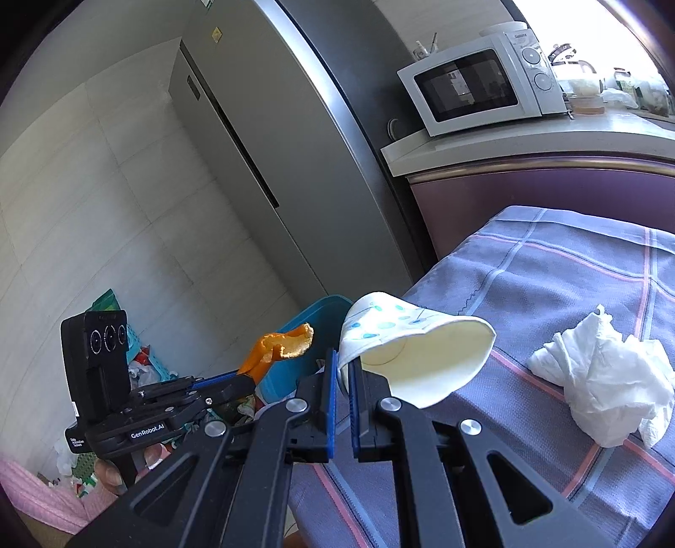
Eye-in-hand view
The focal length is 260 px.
Along the camera's viewing axis, the point at (310, 245) is 1.012 metres out.
The z-distance from the camera to the point at (411, 248) is 0.736 metres.
Judging by eye, the point at (454, 393) is 0.163 metres from the camera.
The camera sees the point at (384, 95) at a depth of 0.624 metres.
The distance between the lens and the point at (444, 312) is 0.235 metres.
Between the point at (201, 180) and the point at (425, 252), the lens is nearest to the point at (425, 252).
